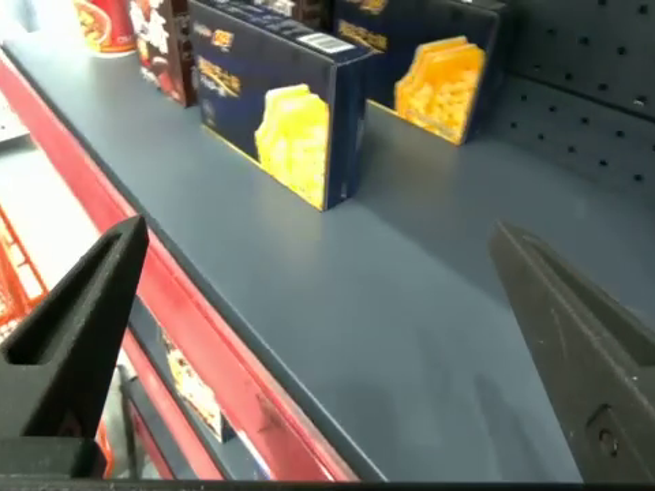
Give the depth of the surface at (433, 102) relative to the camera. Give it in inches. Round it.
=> 15 inches
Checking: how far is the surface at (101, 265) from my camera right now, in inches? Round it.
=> 4 inches
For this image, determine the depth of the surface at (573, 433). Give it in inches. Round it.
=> 4 inches
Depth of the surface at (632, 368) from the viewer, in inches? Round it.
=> 3 inches
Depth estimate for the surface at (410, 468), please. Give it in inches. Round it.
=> 8 inches
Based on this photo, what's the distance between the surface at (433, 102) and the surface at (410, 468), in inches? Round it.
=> 12 inches
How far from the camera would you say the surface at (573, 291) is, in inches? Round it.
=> 4 inches
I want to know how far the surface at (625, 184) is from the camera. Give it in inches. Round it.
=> 13 inches
